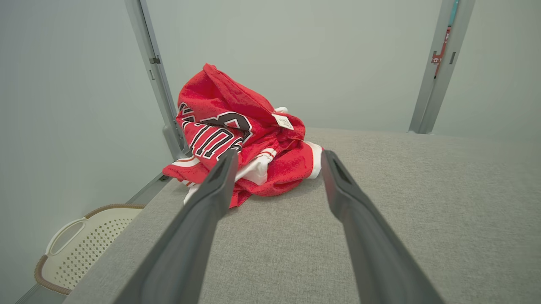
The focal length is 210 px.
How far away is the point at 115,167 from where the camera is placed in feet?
2.075

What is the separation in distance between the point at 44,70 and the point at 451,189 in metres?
0.817

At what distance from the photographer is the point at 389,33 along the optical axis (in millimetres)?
581

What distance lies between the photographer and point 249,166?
10.55 inches

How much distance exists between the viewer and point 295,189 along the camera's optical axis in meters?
0.294

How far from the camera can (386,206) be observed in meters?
0.256

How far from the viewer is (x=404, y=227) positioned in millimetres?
228

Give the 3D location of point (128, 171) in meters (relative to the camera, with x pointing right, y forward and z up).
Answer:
(-0.477, 0.681, -0.084)

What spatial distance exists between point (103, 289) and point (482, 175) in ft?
1.668

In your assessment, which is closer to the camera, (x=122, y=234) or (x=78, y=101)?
(x=122, y=234)

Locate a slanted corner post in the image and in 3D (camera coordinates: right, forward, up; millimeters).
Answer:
(156, 84), at (-428, 764, 235)

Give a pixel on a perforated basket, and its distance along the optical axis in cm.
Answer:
(84,240), 53.1 cm

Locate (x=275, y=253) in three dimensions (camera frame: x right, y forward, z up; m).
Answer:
(0.006, 0.220, -0.115)

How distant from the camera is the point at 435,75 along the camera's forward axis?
605 mm

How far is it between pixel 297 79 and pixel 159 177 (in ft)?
2.155

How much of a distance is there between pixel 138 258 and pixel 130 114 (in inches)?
23.27

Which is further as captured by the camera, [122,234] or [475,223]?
[122,234]

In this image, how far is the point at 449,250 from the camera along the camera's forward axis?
0.202 meters

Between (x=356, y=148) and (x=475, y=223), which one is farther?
(x=356, y=148)
